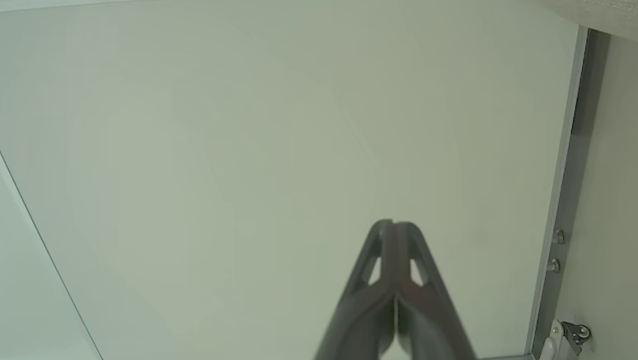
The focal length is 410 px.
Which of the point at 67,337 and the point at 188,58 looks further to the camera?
the point at 67,337

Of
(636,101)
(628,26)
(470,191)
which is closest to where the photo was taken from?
(628,26)

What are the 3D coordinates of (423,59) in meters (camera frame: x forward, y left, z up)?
(0.756, -0.197, 0.228)

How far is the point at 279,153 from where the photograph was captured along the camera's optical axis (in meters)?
0.859

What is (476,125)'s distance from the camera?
2.609 feet

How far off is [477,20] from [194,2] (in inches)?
19.98

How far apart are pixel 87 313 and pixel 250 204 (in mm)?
535

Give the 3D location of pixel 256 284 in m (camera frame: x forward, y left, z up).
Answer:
(1.000, 0.149, -0.255)

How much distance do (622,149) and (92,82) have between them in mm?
1016

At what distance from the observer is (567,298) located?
92.5 cm

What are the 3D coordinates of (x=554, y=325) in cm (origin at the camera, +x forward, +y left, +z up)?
(85.5, -54.5, -34.1)

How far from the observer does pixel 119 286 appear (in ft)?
3.386

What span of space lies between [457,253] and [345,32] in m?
0.552

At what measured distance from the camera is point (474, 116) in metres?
0.789

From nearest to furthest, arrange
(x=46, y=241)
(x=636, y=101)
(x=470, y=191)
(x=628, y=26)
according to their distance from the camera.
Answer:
(x=628, y=26) → (x=636, y=101) → (x=470, y=191) → (x=46, y=241)

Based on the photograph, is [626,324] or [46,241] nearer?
[626,324]

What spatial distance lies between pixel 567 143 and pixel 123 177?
0.936 metres

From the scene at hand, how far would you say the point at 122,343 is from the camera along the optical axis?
1.111 m

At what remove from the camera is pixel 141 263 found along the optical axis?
1000 mm

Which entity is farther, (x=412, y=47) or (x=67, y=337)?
(x=67, y=337)

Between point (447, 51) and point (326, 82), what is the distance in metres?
0.236

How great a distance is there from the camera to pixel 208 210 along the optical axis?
0.928 m

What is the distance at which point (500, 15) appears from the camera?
71.1 cm
